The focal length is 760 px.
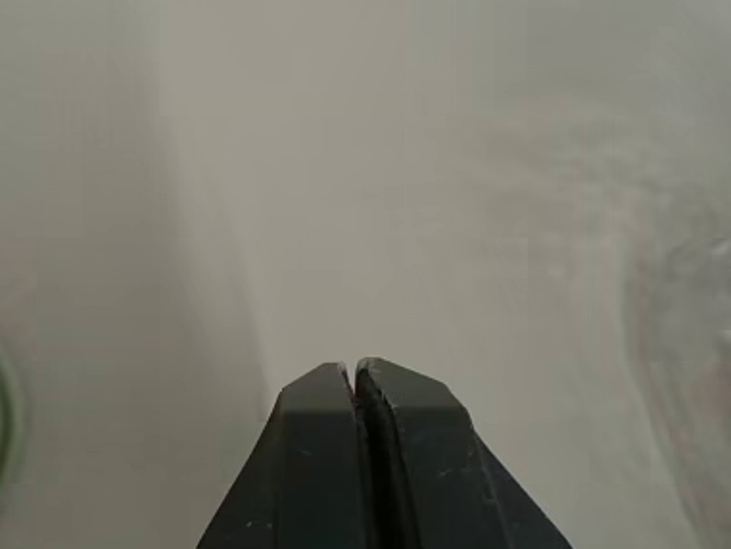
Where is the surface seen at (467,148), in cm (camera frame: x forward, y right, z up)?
(23.2, 3.0, 3.7)

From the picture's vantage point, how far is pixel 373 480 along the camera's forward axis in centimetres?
7.2

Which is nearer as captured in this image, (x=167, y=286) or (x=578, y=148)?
(x=167, y=286)

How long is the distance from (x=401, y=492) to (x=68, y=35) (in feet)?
0.400

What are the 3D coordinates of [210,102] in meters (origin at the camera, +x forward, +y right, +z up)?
(0.167, -0.035, 0.038)

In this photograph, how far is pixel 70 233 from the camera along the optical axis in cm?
13.3

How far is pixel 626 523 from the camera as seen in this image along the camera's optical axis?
9.07 inches

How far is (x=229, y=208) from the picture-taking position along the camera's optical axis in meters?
0.161

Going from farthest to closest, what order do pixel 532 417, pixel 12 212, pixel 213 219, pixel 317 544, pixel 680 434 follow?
1. pixel 680 434
2. pixel 532 417
3. pixel 213 219
4. pixel 12 212
5. pixel 317 544

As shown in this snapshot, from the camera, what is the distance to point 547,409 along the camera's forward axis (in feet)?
0.720

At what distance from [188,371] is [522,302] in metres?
0.118

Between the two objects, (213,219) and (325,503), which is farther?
(213,219)

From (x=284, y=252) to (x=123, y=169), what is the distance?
40 mm

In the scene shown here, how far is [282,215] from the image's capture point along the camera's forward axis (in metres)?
0.171

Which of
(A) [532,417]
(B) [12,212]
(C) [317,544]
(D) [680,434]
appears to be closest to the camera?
(C) [317,544]

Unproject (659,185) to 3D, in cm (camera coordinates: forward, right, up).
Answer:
(31.1, 11.4, 3.4)

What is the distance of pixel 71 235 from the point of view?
13.4 cm

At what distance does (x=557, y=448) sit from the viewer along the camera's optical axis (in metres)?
0.217

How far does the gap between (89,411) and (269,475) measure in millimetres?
67

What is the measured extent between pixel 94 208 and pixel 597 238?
0.183 metres

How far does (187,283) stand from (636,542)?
0.164m

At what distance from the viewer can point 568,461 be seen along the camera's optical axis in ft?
0.720
